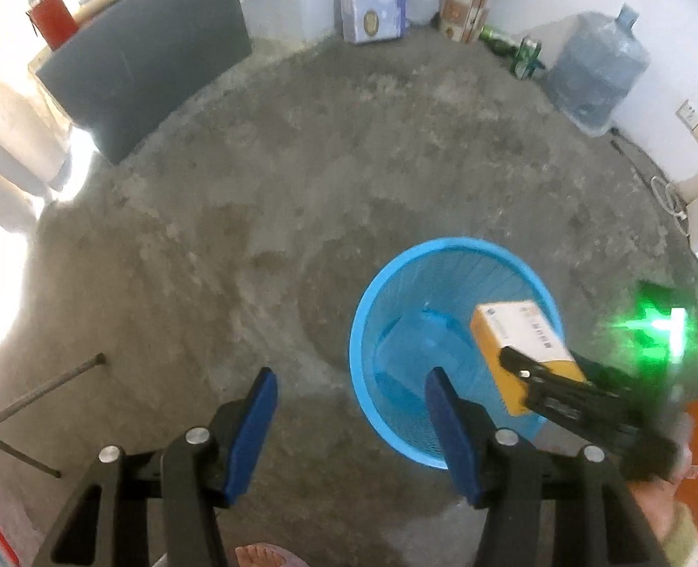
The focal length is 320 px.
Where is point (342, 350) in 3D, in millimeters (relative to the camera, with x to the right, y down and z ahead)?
(-11, 108, 502)

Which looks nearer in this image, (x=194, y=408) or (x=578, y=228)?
(x=194, y=408)

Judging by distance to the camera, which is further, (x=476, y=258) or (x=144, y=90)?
(x=144, y=90)

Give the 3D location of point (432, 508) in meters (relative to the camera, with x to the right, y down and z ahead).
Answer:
(0.141, 0.375, 0.417)

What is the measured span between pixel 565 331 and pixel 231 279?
2.105 ft

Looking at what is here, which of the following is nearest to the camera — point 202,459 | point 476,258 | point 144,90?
point 202,459

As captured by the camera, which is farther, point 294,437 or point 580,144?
point 580,144

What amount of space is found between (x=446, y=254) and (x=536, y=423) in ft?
0.70

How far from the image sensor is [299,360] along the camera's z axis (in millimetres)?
496

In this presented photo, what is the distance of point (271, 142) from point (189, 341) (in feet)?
1.46

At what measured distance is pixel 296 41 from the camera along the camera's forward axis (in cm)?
77.1

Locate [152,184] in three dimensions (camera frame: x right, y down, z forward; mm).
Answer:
(-453, -235, 601)

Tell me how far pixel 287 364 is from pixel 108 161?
74.4cm

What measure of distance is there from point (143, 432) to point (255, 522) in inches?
10.34

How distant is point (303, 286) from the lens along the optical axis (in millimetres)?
532

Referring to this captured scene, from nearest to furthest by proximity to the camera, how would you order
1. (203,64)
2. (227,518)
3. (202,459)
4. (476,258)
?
(202,459) < (476,258) < (227,518) < (203,64)

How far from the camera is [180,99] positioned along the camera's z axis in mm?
667

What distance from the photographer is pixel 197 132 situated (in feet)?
2.12

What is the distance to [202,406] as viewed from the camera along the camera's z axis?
0.47m

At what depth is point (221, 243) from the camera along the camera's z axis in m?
0.55

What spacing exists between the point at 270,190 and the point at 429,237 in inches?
12.48

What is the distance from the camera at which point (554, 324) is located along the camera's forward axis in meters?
0.31

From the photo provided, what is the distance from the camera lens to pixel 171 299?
1.706 ft
